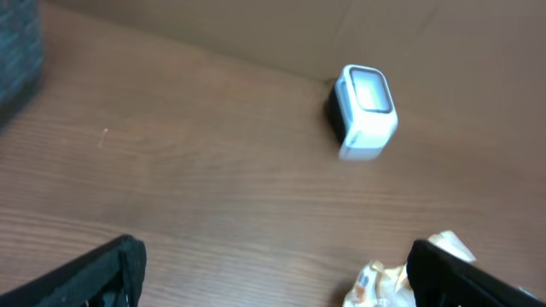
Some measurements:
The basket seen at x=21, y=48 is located 14in from the end effector's fingertips.
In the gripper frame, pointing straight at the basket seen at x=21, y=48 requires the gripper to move up.
